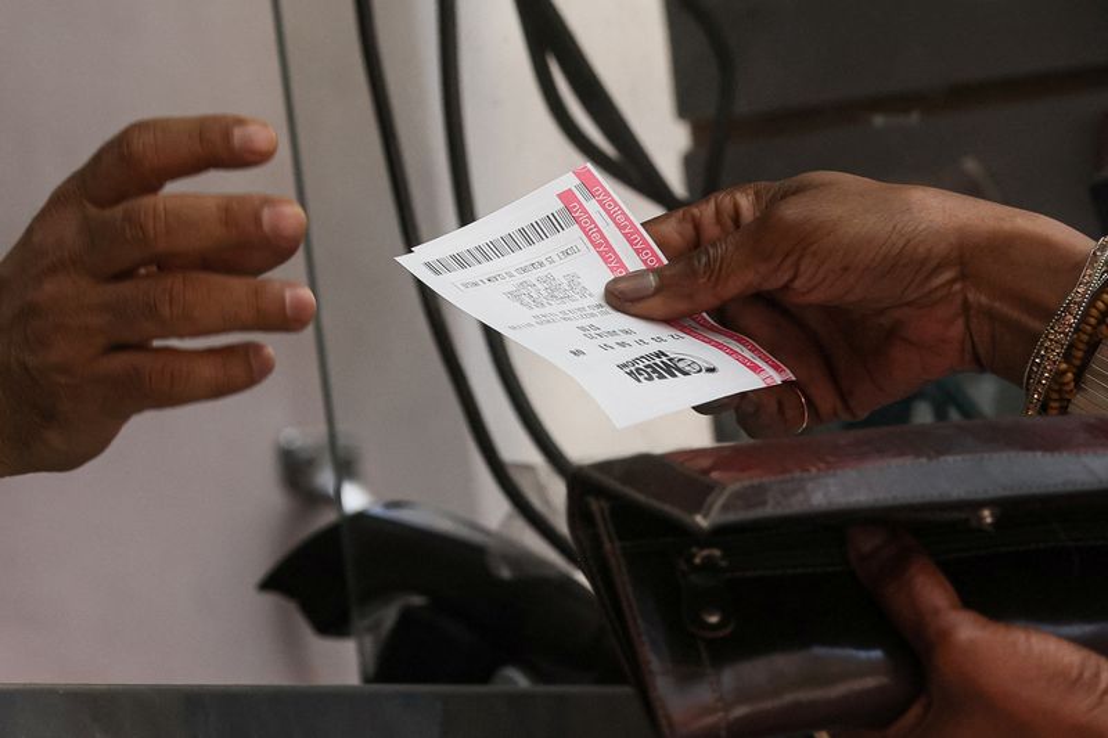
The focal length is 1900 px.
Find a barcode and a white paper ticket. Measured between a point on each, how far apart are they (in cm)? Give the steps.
Barcode: pixel (503, 244), depth ≈ 64.7 cm
White paper ticket: pixel (569, 309), depth ≈ 63.1 cm
Difference in the image plane ≈ 3.2 cm
Depth difference = 64.7 - 63.1 = 1.6 cm
Total distance = √(difference in the image plane² + depth difference²) = √(3.2² + 1.6²) = 3.6 cm
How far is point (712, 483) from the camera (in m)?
0.48
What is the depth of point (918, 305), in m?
0.69
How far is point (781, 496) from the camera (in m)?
0.47
